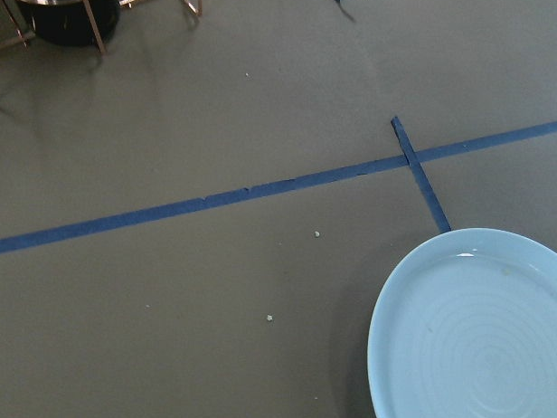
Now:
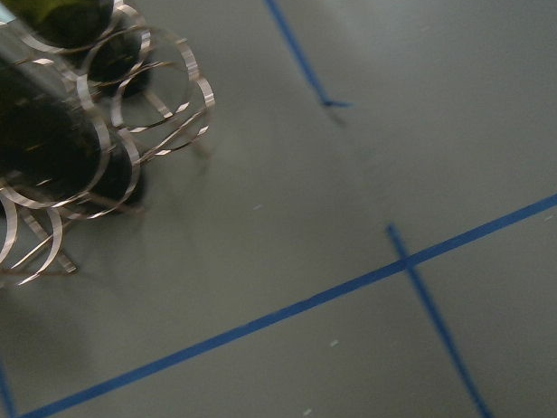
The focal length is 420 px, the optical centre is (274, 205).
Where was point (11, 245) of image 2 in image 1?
out of view
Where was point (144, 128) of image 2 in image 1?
out of view
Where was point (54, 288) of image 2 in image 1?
out of view
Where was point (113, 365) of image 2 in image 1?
out of view
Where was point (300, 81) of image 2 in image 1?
out of view
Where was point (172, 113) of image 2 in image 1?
out of view
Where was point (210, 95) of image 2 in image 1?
out of view
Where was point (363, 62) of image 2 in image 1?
out of view
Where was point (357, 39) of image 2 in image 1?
out of view
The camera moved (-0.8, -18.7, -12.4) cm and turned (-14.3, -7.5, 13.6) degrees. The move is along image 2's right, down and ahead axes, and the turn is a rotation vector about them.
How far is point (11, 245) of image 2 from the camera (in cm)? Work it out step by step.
Match in image 1: out of view, so can't triangulate
Depth by eye ≈ 41.9 cm
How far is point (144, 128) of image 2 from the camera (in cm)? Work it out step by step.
Match in image 1: out of view, so can't triangulate
Depth by eye ≈ 42.7 cm
